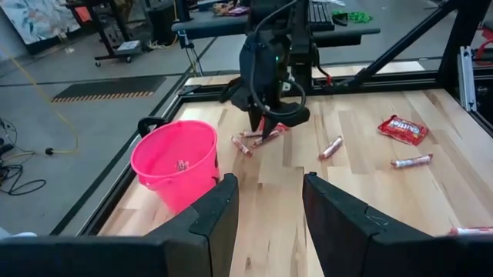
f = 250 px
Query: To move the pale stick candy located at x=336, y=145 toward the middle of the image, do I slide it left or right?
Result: left
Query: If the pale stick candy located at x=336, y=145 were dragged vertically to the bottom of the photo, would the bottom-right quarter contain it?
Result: yes
